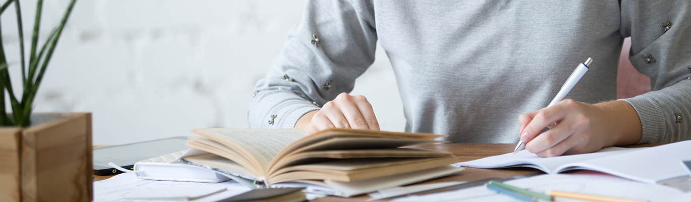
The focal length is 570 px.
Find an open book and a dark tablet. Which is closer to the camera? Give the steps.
Open book: pixel (319, 157), depth ≈ 49.5 cm
Dark tablet: pixel (134, 153), depth ≈ 70.9 cm
Comparison: 49.5 < 70.9
Closer to the camera: open book
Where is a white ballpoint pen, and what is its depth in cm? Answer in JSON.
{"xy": [563, 91], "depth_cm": 64.6}
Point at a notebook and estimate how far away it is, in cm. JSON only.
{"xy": [175, 170], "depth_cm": 56.5}
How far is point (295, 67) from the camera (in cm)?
97.9
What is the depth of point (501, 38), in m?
0.91
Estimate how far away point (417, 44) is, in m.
0.95
